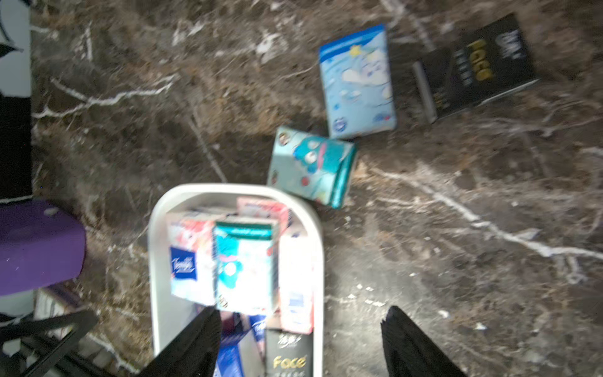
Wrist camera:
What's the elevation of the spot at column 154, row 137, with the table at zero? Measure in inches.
0.0
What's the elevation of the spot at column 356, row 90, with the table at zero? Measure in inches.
1.1
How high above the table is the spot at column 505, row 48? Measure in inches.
0.7
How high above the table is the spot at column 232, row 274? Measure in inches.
2.5
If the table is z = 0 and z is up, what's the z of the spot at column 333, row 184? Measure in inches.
1.1
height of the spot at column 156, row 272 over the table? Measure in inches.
2.6
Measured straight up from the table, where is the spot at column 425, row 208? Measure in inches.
0.0
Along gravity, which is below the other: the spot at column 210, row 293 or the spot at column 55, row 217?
spot at column 55, row 217
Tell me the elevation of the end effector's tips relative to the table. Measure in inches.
4.9
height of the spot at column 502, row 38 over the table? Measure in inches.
0.7
